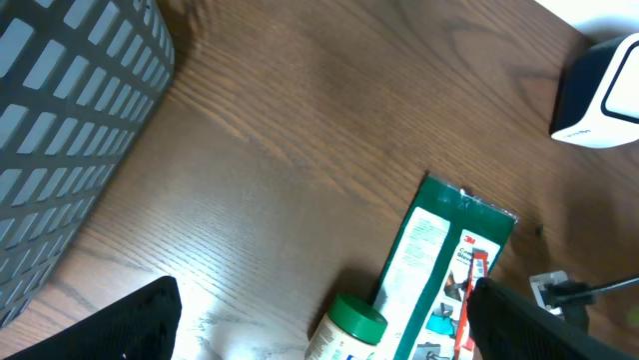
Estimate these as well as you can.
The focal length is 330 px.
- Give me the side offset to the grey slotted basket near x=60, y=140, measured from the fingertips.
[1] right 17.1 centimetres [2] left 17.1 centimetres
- [2]
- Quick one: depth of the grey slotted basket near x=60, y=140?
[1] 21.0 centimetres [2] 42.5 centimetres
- [1]
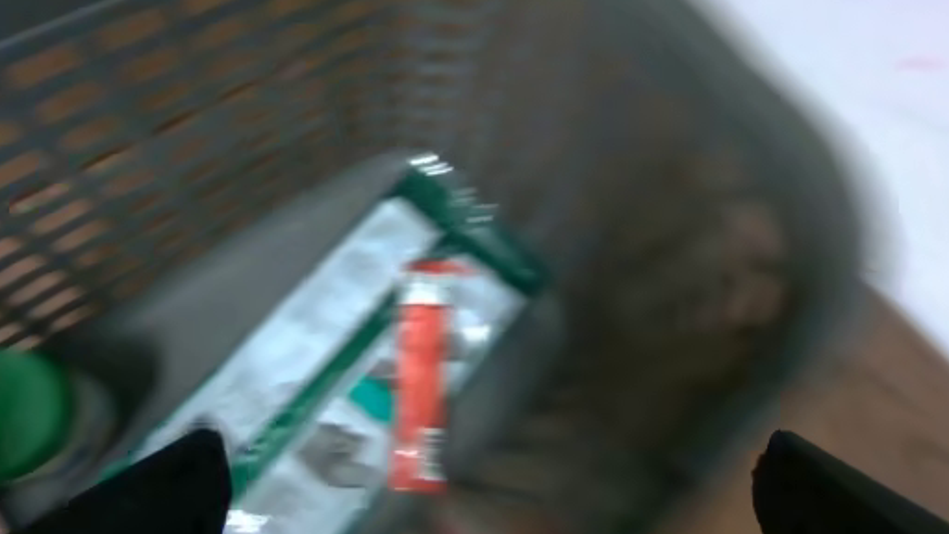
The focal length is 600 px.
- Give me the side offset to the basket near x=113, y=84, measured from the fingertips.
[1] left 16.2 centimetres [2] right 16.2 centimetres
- [1]
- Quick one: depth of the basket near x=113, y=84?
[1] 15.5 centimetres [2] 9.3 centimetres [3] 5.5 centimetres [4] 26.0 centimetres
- [4]
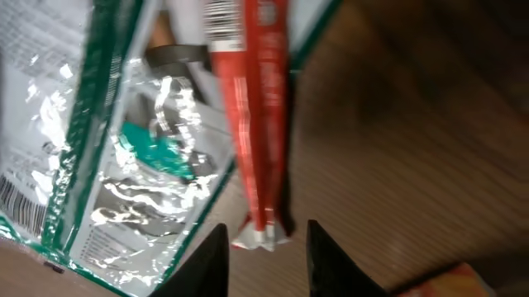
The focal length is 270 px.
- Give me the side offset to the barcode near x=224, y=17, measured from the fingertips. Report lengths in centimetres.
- left 1.4 centimetres
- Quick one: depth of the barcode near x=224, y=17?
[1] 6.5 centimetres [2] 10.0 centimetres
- [2]
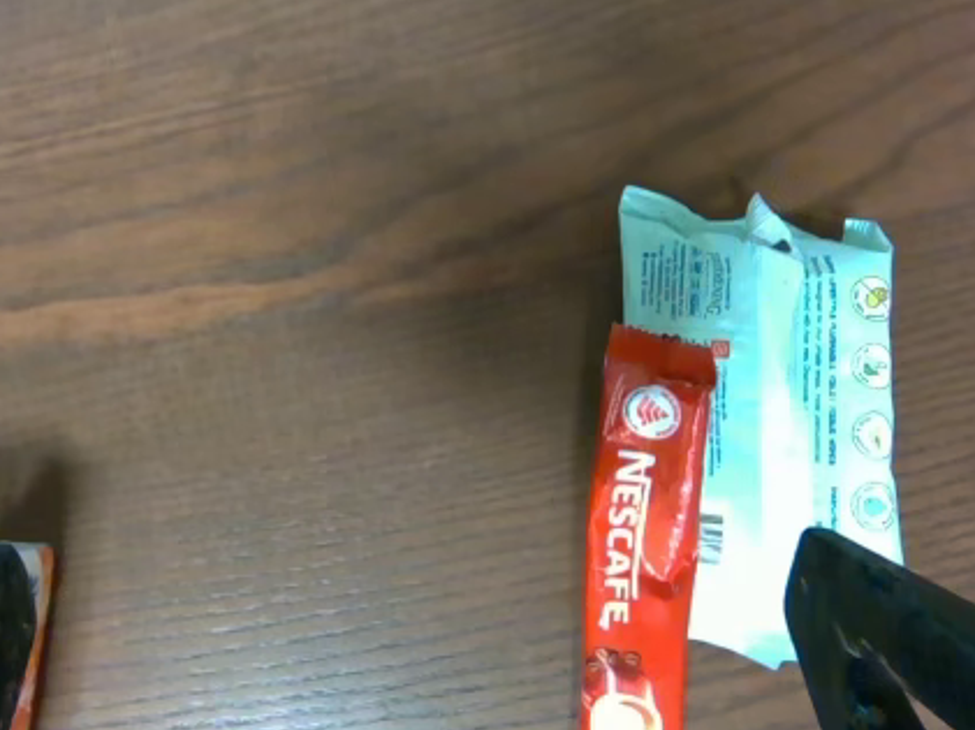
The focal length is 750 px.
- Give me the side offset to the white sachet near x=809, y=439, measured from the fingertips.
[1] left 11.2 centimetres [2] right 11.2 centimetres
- [2]
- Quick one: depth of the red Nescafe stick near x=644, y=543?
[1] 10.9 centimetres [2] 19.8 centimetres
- [2]
